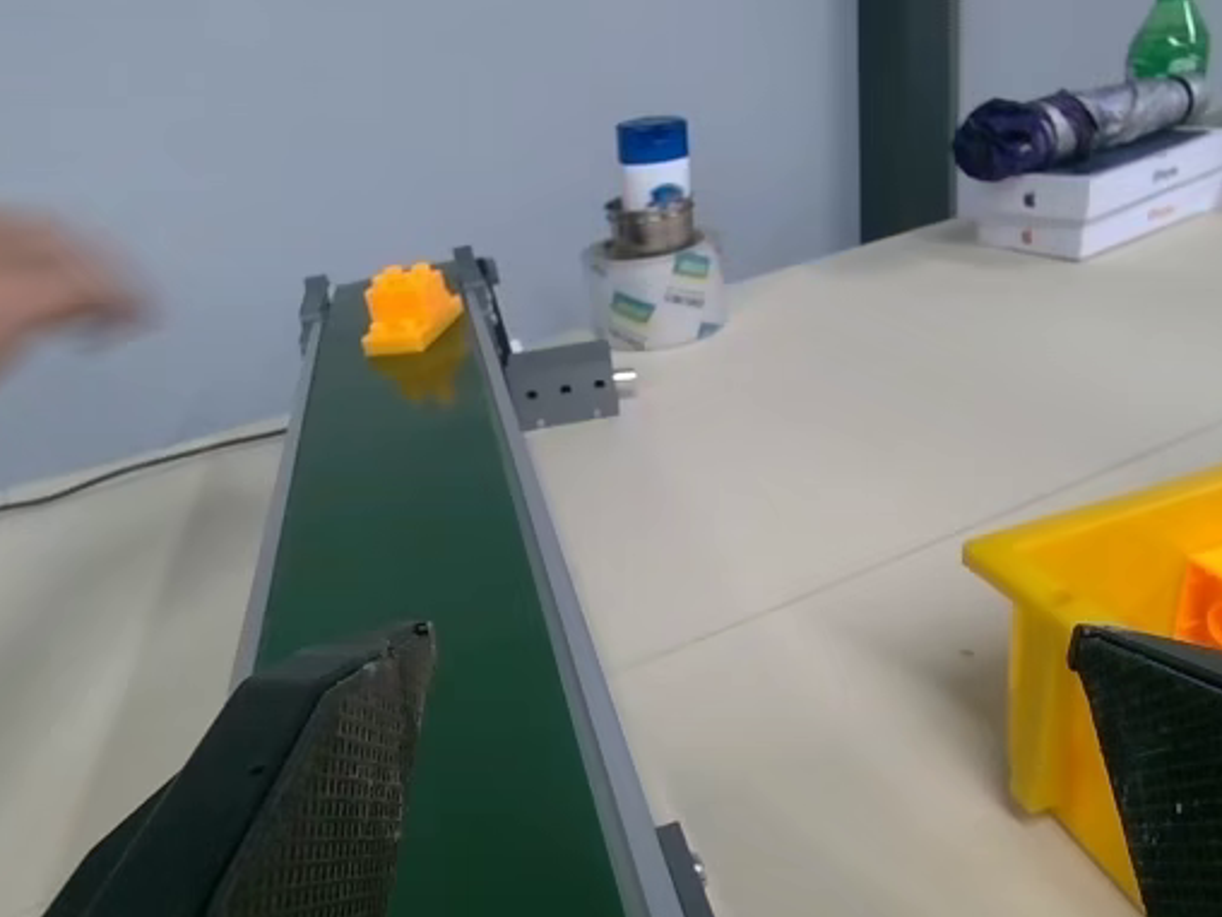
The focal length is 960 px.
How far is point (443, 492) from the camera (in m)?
0.321
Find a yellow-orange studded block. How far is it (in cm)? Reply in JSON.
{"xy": [412, 306], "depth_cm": 47.3}
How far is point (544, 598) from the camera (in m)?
0.256
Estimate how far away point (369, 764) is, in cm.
8.4
